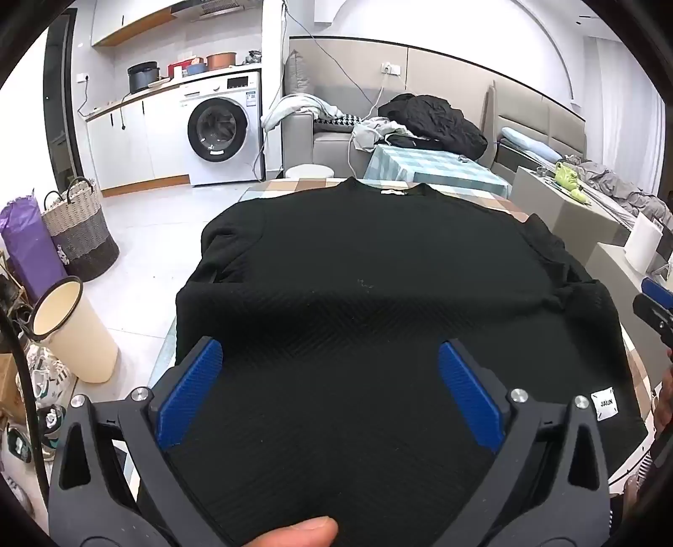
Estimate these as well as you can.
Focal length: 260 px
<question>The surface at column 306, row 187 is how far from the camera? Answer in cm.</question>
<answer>Its depth is about 71 cm.</answer>
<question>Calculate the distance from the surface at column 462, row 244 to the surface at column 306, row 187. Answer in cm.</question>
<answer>Looks like 45 cm.</answer>
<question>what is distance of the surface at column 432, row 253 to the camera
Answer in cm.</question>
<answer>It's about 44 cm away.</answer>
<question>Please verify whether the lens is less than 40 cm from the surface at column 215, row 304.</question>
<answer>Yes.</answer>
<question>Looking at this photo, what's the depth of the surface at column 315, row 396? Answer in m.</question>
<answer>About 0.24 m.</answer>
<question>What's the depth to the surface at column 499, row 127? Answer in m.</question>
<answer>2.13 m from the camera.</answer>
